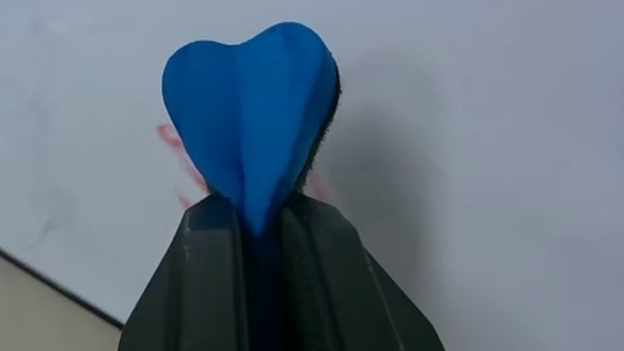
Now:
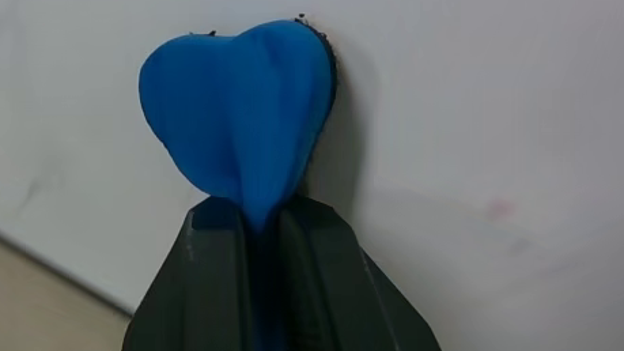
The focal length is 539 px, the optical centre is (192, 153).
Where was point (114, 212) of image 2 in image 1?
[113, 243]
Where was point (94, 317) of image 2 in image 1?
[98, 331]
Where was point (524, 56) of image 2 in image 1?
[345, 123]
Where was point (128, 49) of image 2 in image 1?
[120, 125]
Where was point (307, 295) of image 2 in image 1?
on the gripper
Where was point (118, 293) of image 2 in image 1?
[117, 310]
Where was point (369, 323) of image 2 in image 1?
on the gripper
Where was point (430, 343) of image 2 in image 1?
on the gripper
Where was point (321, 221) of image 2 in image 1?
on the gripper
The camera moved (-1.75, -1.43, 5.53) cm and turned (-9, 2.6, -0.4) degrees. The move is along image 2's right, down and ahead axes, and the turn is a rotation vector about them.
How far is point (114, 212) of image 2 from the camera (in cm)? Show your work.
In image 1: (113, 243)
Lens distortion: small
Without the rotation = (113, 243) rotated by (9, -2.6, 0.4) degrees = (89, 157)
Disparity in y = 157 - 212 = -55 px
Pixels from centre = 157 - 153 = 4 px
Depth = (focal length × move down - pixels from centre × move ahead) / disparity = (539 × (-1.43) - 4 × 5.53) / (-55) = (-770.77 - 22.12) / (-55) = -792.89 / (-55) = 14.4 cm
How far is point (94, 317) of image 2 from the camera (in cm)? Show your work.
In image 1: (98, 331)
Lens distortion: small
Without the rotation = (98, 331) rotated by (9, -2.6, 0.4) degrees = (76, 241)
Disparity in y = 241 - 317 = -76 px
Pixels from centre = 241 - 153 = 88 px
Depth = (focal length × move down - pixels from centre × move ahead) / disparity = (539 × (-1.43) - 88 × 5.53) / (-76) = (-770.77 - 486.64) / (-76) = -1257.41 / (-76) = 16.5 cm
